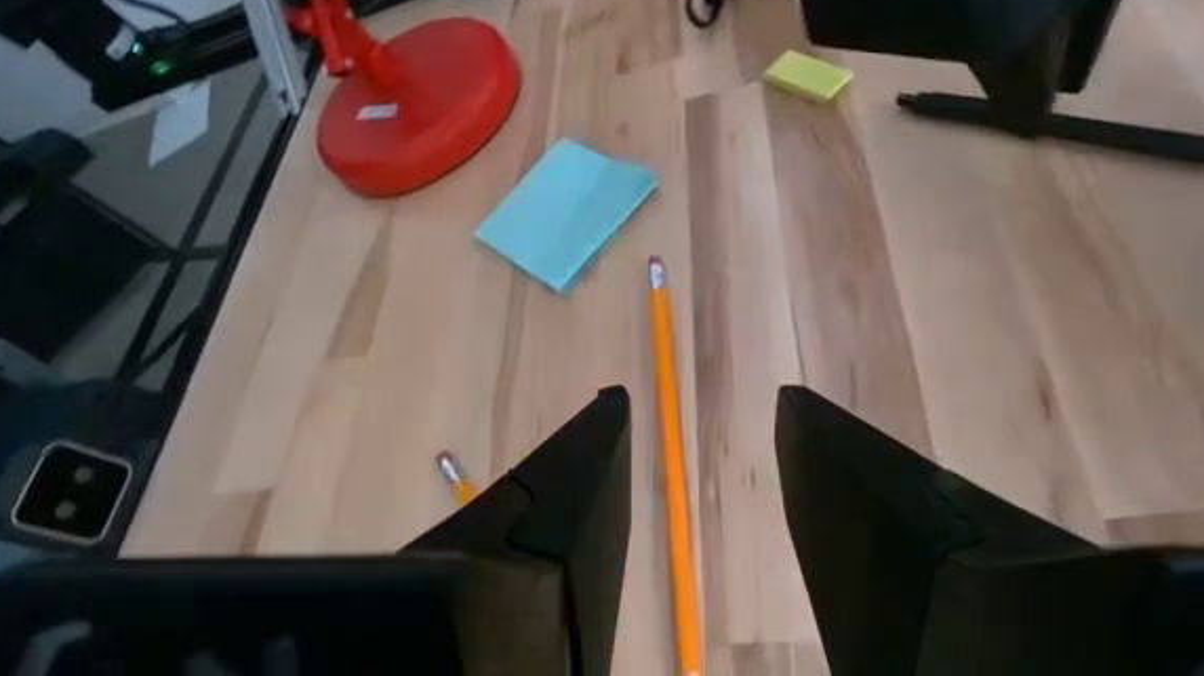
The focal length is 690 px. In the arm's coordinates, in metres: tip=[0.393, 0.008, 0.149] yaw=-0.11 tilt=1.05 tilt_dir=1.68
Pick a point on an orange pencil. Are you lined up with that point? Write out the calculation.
Orange pencil: pixel (674, 470)
Where the gripper would land if lowered straight down: (837, 620)
Error right in the image ≈ -0.053 m
Error up in the image ≈ 0.057 m
Image right, in the arm's axes = (cos(yaw), sin(yaw)) = (cos(-0.11), sin(-0.11)) = (0.994, -0.110)
Image up, in the arm's axes = (-sin(yaw), cos(yaw)) = (0.110, 0.994)
Move = error right × image right + error up × image up = -0.053 × (0.994, -0.110) + 0.057 × (0.110, 0.994) = (-0.046, 0.062) m
Goal = tip + move = (0.393, 0.008) + (-0.046, 0.062) = (0.347, 0.070) m
Length of the move = √((-0.046)² + 0.062²) = 0.077 m
Lined up (within 0.02 m)? 0.077 ≥ 0.02, so no
